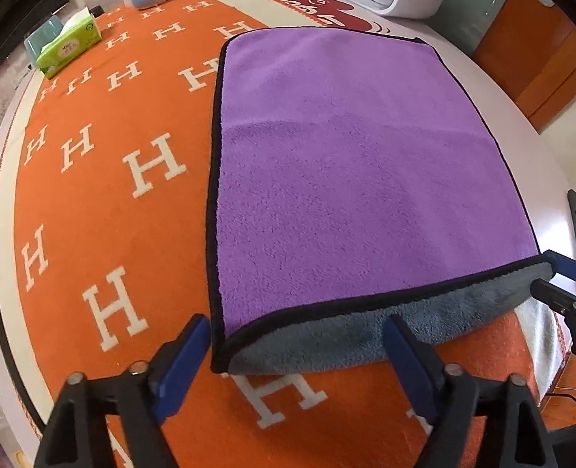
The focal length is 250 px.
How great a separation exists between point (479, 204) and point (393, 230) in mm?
95

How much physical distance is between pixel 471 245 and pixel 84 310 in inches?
11.34

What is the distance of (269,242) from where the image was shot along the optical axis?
0.144 metres

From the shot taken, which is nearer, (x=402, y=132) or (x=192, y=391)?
(x=192, y=391)

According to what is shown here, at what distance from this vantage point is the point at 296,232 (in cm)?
14.7

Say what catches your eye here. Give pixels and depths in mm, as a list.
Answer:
- towel (360, 171): 162 mm
- orange blanket (105, 228): 148 mm

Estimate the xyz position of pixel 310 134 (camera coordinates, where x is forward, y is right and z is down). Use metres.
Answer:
(0.169, 0.015, -0.072)

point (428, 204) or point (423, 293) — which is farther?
point (428, 204)

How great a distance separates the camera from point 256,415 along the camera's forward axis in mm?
116

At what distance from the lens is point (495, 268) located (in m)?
0.134

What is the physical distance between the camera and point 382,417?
4.58 inches

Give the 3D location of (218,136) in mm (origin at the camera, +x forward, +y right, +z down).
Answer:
(168, -50, -72)

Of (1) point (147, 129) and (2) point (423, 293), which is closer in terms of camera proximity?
(2) point (423, 293)

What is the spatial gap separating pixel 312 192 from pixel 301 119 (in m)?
0.062

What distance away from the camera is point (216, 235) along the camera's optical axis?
0.145 meters

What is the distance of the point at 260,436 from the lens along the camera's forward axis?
0.365 feet

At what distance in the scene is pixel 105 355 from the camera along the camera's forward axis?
0.120 m

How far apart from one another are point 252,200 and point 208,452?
165mm
